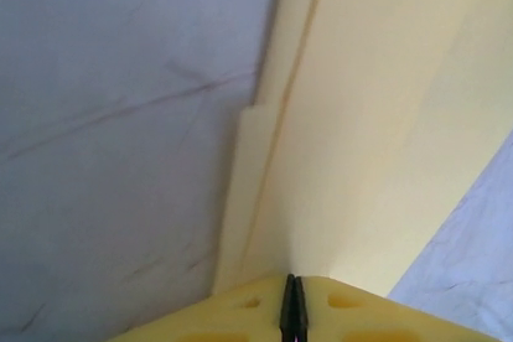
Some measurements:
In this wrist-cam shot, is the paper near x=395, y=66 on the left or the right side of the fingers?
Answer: Right
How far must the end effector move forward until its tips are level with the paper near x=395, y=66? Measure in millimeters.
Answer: Roughly 21 mm
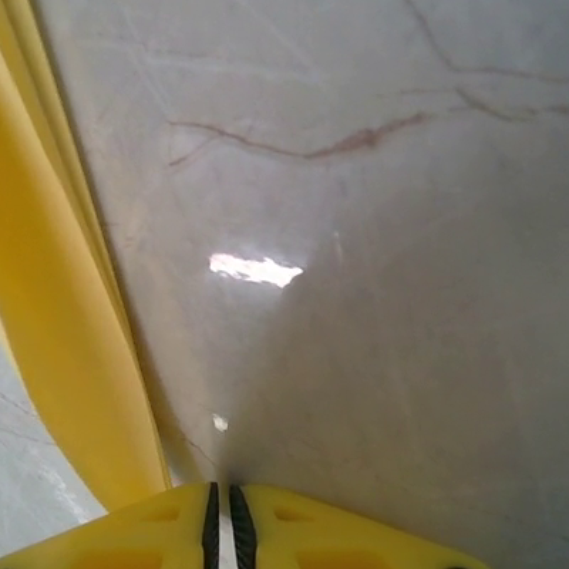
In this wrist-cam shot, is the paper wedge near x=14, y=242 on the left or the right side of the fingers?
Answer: Left
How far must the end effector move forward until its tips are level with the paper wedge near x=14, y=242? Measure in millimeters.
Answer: Roughly 11 mm
